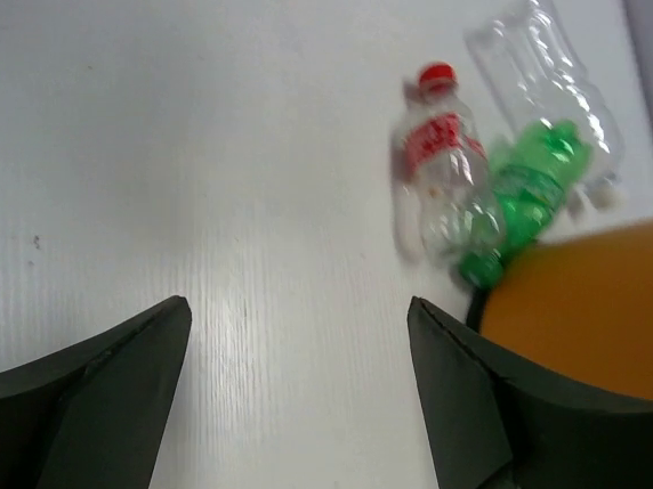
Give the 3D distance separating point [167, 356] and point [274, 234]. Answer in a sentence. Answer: The distance separating point [167, 356] and point [274, 234] is roughly 17 cm.
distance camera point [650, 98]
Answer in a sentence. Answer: In this image, the depth of point [650, 98] is roughly 58 cm.
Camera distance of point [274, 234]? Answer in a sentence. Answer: Measured from the camera, point [274, 234] is 30 cm away.
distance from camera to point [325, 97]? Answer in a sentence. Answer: Point [325, 97] has a depth from the camera of 34 cm.
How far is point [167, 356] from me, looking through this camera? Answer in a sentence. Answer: The distance from the camera to point [167, 356] is 13 cm.
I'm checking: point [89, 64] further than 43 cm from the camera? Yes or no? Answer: no
